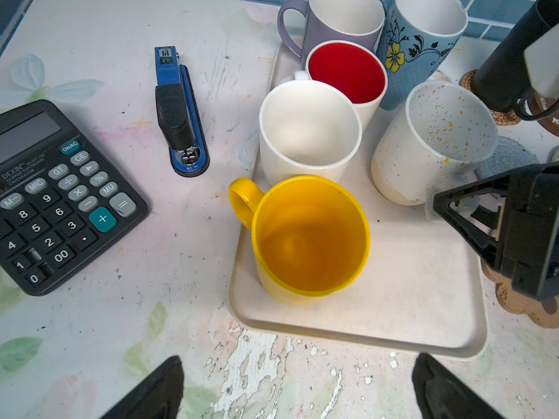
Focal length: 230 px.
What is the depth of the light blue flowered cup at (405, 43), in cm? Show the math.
Real span ~ 7.4 cm
Opposite edges: (383, 28), (438, 66)
Apparent span = sqrt((438 - 383)**2 + (66 - 28)**2) = 67 px
Distance from the camera = focal length * real span / apparent span = 230 * 7.4 / 67 = 25.4 cm
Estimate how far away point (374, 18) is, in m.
0.278
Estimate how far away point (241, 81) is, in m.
0.328
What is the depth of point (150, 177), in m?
0.267
